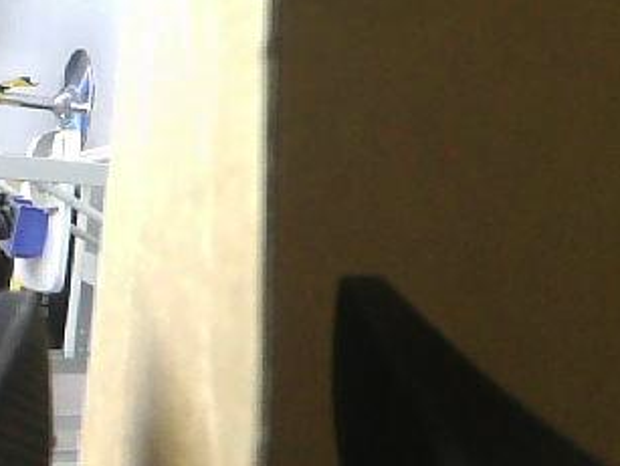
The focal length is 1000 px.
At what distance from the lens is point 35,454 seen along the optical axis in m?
0.110

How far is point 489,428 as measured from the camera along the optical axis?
88 millimetres

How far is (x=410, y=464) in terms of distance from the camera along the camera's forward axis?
0.303 feet

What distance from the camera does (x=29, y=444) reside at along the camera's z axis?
0.107m

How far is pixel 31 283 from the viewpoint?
2.558m

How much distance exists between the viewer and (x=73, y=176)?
190.1cm

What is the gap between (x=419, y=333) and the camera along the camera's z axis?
0.104 metres

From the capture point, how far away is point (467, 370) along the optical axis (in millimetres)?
98

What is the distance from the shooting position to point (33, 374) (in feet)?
0.353
